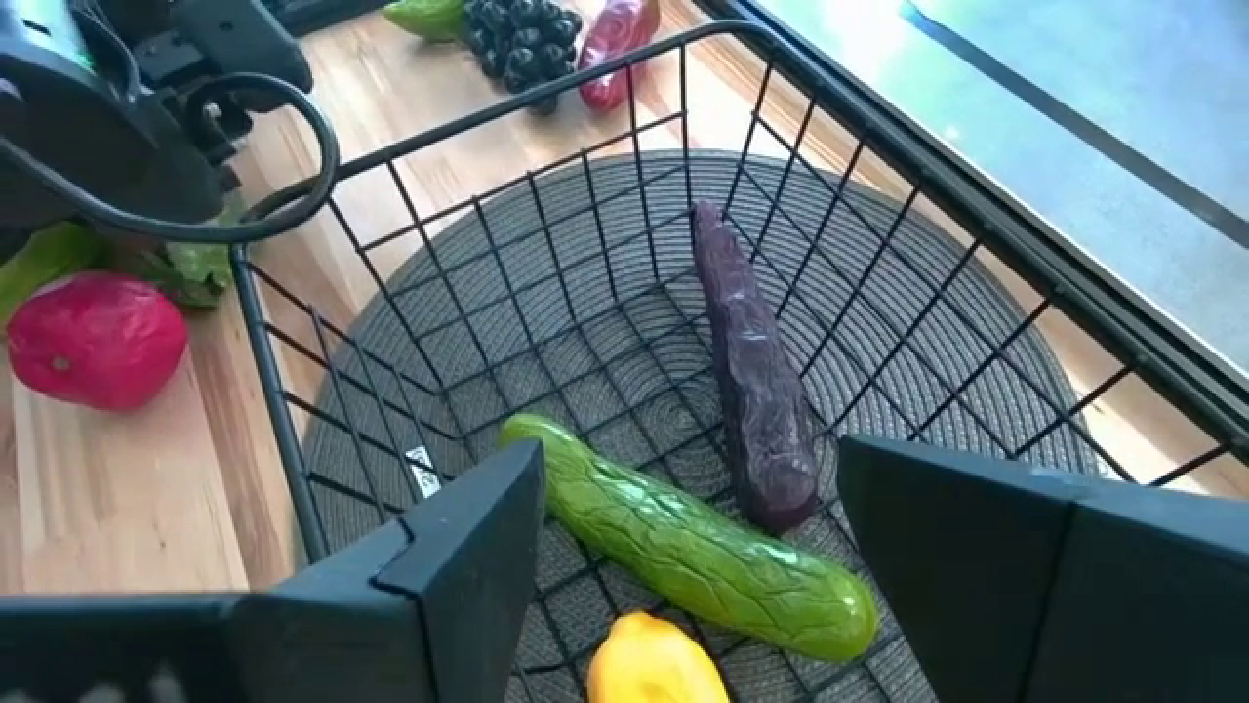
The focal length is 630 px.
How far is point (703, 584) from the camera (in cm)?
23.4
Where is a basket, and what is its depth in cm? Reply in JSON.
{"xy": [535, 313], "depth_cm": 34.4}
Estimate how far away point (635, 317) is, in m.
0.342
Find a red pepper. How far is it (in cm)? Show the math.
Pixel: (98, 329)
Opposite edges: (81, 402), (111, 273)
Apparent span = √((111 - 81)² + (402 - 273)²) = 132 px
Actual span ≈ 6.4 cm
Depth = focal length × actual span / apparent span = 630 × 6.4 / 132 = 30.5 cm
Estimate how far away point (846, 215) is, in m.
0.369
